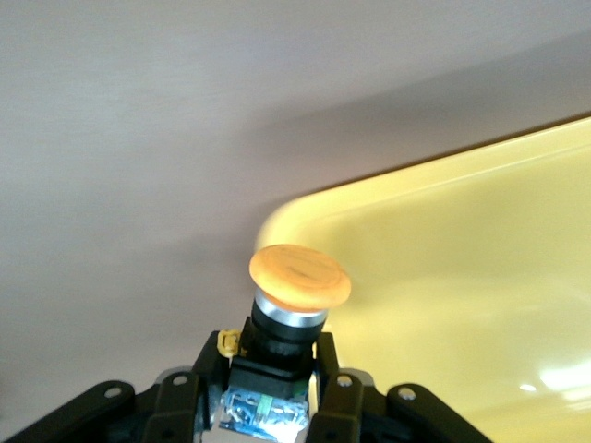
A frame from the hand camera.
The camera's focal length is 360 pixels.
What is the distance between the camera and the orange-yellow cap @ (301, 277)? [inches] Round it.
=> 5
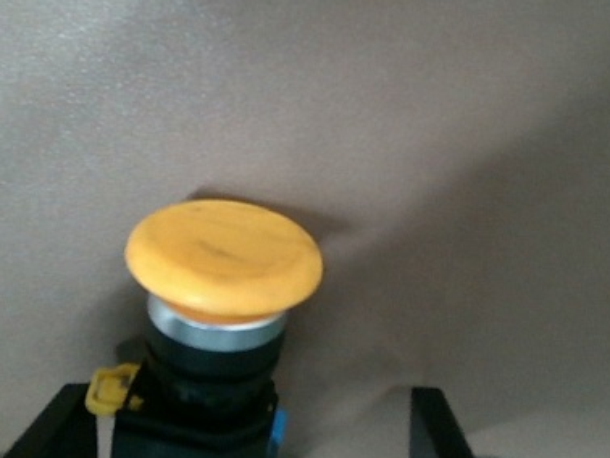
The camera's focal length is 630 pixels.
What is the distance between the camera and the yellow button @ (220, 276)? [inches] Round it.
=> 5
